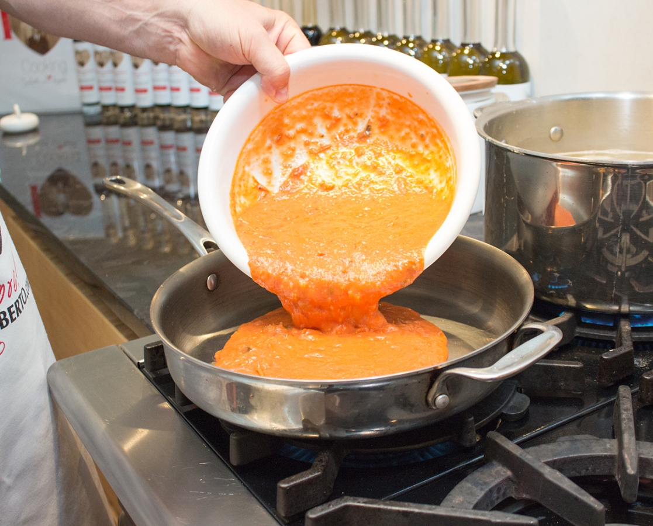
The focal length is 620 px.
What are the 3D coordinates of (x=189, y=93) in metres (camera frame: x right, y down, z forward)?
(-0.44, -0.55, 2.00)

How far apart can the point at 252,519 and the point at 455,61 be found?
43.0 inches

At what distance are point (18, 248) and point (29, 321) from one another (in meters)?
0.87

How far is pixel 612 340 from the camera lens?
72 centimetres

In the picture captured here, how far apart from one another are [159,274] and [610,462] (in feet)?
2.41

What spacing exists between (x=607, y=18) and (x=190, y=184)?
3.11 ft

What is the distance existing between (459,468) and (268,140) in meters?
0.46

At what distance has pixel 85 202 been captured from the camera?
55.9 inches

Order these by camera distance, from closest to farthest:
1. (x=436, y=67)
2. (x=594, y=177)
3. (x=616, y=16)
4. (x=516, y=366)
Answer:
1. (x=516, y=366)
2. (x=594, y=177)
3. (x=616, y=16)
4. (x=436, y=67)

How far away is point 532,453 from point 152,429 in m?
0.36

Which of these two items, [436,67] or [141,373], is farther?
[436,67]

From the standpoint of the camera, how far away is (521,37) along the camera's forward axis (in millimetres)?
1250

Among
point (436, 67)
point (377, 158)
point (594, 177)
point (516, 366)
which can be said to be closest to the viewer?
point (516, 366)

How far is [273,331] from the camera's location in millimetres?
726

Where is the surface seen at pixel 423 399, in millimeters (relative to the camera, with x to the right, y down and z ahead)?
(79, 111, 503)

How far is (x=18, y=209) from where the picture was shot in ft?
4.66

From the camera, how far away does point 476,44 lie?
132cm

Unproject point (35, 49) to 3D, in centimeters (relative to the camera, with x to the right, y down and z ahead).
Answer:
(-112, -82, 238)

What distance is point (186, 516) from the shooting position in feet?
1.61

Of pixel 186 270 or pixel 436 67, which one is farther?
pixel 436 67

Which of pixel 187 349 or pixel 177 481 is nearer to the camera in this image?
pixel 177 481

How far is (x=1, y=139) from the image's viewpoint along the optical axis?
2096mm

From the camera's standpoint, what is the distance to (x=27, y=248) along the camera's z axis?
1460mm
